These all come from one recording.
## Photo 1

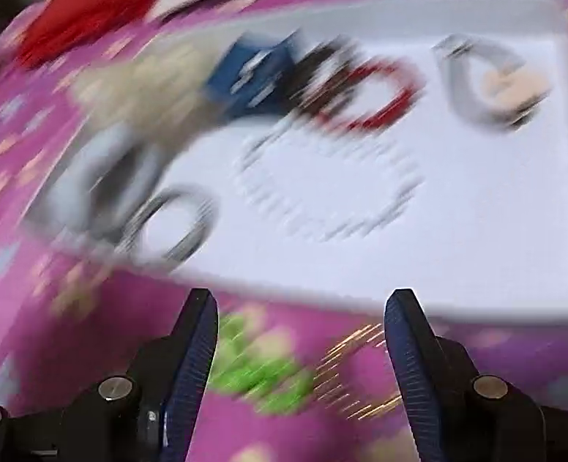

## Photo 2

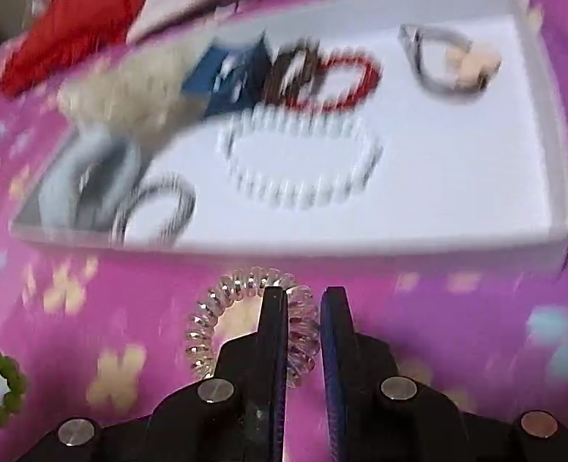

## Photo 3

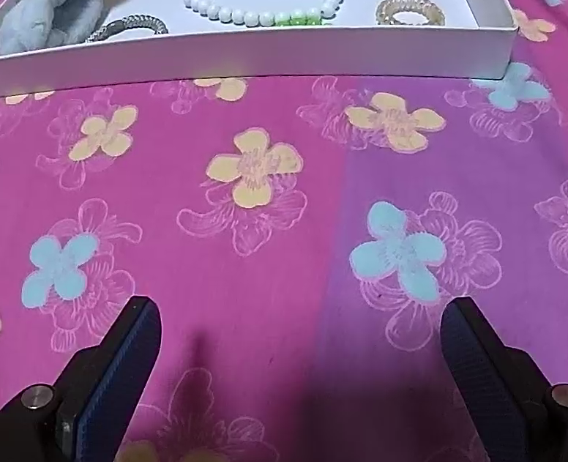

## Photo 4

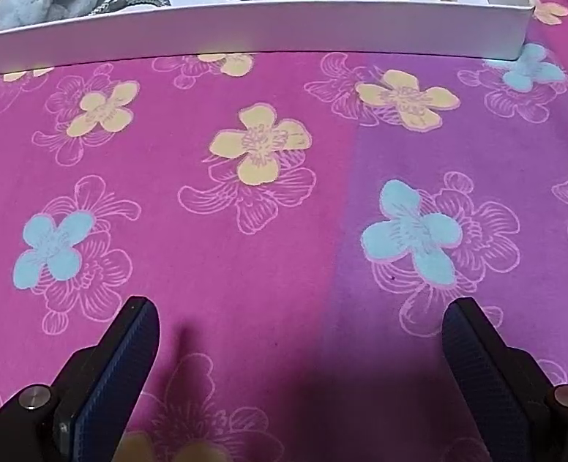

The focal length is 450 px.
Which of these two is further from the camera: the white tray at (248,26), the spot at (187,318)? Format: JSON {"estimate": "white tray at (248,26)"}
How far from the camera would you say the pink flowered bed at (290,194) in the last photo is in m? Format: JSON {"estimate_m": 0.167}
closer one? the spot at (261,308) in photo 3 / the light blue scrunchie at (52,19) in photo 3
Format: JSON {"estimate": "spot at (261,308) in photo 3"}
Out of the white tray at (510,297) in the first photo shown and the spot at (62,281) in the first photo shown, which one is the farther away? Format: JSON {"estimate": "spot at (62,281) in the first photo shown"}
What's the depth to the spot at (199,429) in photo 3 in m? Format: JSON {"estimate_m": 0.137}
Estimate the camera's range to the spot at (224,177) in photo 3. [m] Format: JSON {"estimate_m": 0.191}
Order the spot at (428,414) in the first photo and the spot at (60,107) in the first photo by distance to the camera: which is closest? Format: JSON {"estimate": "spot at (428,414) in the first photo"}
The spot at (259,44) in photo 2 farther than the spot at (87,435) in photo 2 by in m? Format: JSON {"estimate_m": 0.231}
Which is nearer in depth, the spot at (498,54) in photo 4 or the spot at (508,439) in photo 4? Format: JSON {"estimate": "spot at (508,439) in photo 4"}
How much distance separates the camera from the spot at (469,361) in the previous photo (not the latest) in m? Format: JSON {"estimate_m": 0.093}
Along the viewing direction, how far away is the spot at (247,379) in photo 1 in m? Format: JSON {"estimate_m": 0.195}
